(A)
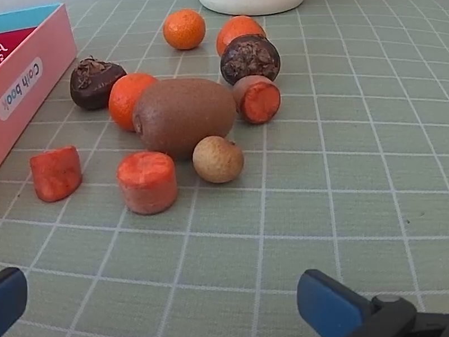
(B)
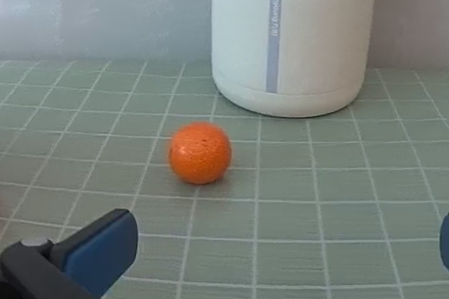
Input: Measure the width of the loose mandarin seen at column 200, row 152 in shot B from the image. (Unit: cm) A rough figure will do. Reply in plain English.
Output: For the loose mandarin seen at column 200, row 152 in shot B, the width is 4 cm.
